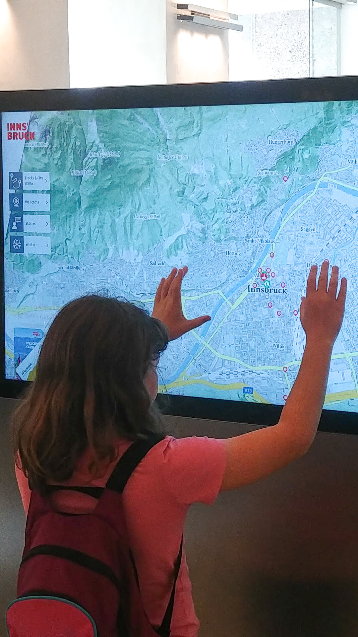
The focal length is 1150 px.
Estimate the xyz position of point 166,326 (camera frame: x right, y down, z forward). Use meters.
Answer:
(-0.02, 0.01, 1.93)

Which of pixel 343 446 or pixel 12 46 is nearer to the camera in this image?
pixel 343 446

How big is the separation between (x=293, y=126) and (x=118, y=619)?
2.71ft

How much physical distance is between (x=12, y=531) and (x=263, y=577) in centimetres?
54

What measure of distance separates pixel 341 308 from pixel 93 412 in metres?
0.41

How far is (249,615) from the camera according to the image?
200 cm

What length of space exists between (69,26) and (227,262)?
28.9ft

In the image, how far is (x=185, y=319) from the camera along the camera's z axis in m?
1.94

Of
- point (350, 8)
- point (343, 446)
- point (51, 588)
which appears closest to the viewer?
point (51, 588)

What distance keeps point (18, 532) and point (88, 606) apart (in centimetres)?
78

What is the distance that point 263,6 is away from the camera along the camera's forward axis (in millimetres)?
14521

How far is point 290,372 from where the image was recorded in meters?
1.87

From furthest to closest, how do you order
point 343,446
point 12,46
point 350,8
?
point 350,8, point 12,46, point 343,446

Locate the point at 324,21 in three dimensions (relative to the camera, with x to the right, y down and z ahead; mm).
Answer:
(1916, -3909, 15264)

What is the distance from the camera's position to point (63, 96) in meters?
2.06

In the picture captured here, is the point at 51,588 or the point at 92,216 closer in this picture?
the point at 51,588

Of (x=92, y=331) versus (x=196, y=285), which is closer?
(x=92, y=331)

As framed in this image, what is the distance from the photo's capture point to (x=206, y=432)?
200 centimetres

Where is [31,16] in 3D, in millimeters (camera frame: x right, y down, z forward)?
(-1066, -2185, 8456)

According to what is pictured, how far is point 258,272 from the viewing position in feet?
6.23

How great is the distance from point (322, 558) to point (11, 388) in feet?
2.25

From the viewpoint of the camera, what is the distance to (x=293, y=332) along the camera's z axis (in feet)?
6.11

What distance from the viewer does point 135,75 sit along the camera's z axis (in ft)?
33.9
